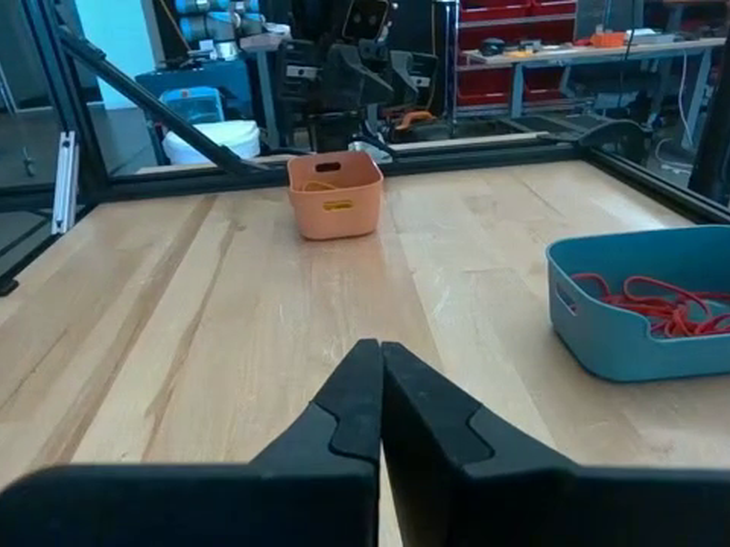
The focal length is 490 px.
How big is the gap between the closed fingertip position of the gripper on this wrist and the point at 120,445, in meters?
0.25

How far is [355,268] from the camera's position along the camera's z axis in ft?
1.57

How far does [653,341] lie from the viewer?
0.29 metres

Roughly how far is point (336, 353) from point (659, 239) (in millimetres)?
252

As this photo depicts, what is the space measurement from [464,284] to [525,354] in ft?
0.34

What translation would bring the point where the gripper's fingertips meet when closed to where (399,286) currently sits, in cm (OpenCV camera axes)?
(2.6, -0.8, 33.5)

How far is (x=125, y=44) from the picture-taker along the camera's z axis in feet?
9.53

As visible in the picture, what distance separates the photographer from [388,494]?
0.25 meters

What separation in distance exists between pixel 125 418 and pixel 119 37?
3.28 metres

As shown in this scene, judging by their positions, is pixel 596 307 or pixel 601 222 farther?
pixel 601 222

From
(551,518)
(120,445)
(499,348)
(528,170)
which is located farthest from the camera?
(528,170)

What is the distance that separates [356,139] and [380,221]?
0.19m

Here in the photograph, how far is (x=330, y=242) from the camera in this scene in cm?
53.8

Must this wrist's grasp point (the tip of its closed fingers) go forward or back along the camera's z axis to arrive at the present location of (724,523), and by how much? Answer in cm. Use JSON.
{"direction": "back", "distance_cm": 7.2}

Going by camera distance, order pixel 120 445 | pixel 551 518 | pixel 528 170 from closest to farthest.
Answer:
1. pixel 551 518
2. pixel 120 445
3. pixel 528 170

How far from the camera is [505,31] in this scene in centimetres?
358.8

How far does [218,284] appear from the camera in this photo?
0.47m

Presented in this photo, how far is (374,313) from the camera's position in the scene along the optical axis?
406 mm

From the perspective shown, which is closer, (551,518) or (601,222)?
(551,518)

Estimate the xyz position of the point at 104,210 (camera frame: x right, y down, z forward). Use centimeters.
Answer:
(-37.5, -9.1, 68.5)

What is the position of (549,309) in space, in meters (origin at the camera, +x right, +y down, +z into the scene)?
(0.145, 0.028, 0.397)

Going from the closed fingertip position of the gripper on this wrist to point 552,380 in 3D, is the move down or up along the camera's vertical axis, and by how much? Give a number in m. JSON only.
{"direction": "down", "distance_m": 0.050}

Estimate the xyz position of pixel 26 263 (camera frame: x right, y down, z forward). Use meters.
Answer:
(-0.387, -0.011, 0.538)

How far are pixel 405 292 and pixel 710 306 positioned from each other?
0.749 feet

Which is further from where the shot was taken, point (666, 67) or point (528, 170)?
point (666, 67)

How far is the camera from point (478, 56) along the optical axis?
3355 mm

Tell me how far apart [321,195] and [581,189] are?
13.37 inches
